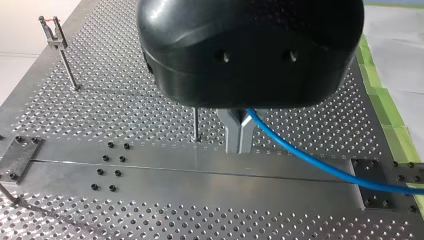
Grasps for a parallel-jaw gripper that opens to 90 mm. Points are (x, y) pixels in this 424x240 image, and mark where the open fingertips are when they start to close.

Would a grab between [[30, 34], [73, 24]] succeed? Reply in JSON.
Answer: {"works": true}

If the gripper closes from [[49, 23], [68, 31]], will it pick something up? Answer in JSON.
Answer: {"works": true}

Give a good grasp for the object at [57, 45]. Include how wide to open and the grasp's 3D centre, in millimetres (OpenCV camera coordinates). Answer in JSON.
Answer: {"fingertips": [[37, 32], [66, 25]], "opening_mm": 52, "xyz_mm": [-303, -187, 567]}

